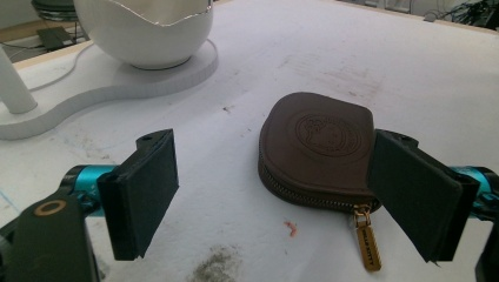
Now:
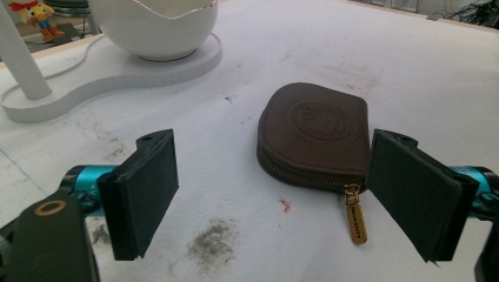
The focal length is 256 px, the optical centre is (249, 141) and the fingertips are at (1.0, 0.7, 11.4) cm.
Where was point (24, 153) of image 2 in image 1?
[6, 175]
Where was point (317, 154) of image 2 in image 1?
[323, 172]
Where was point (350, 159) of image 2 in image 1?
[359, 177]
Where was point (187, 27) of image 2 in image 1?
[181, 34]
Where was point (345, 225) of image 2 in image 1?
[356, 250]
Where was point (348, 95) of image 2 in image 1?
[353, 105]
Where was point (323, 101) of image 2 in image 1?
[326, 112]
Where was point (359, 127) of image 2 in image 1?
[366, 141]
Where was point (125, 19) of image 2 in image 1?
[115, 27]
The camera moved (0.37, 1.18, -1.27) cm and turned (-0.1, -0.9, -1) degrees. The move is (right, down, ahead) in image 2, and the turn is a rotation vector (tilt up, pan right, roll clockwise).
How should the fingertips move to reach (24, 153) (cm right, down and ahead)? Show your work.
Same point in image 1: (6, 175)
Lens distortion: small
With the camera's turn undone = (6, 175) rotated by (0.1, 0.9, 1) degrees = (13, 170)
Disparity in y = 170 - 153 = 17 px
Pixels from centre = 170 - 141 = 29 px
Depth = (focal length * move down - pixels from centre * move ahead) / disparity = (256 * 1.18 - 29 * (-1.27)) / 17 = (302.08 - (-36.83)) / 17 = 338.91 / 17 = 19.9 cm
Right of the camera: about -17.7 cm
Down from the camera: about 1.0 cm
Offset = (right, down, depth) - fingertips = (-17.7, 1.0, 19.9) - (1.0, 0.7, 11.4) = (-18.7, 0.3, 8.5) cm
Between the fingers? no
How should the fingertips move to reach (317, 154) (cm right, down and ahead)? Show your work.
Same point in image 1: (323, 172)
Lens distortion: small
With the camera's turn undone = (323, 172) rotated by (0.1, 0.9, 1) degrees = (327, 173)
Disparity in y = 173 - 154 = 19 px
Pixels from centre = 173 - 141 = 32 px
Depth = (focal length * move down - pixels from centre * move ahead) / disparity = (256 * 1.18 - 32 * (-1.27)) / 19 = (302.08 - (-40.64)) / 19 = 342.72 / 19 = 18.0 cm
Right of the camera = (x - centre x) * depth / focal length = (317 - 249) * 18.0 / 256 = 4.8 cm
Down from the camera = (y - centre y) * depth / focal length = (154 - 141) * 18.0 / 256 = 0.9 cm
Offset = (right, down, depth) - fingertips = (4.8, 0.9, 18.0) - (1.0, 0.7, 11.4) = (3.8, 0.2, 6.6) cm
Between the fingers? no
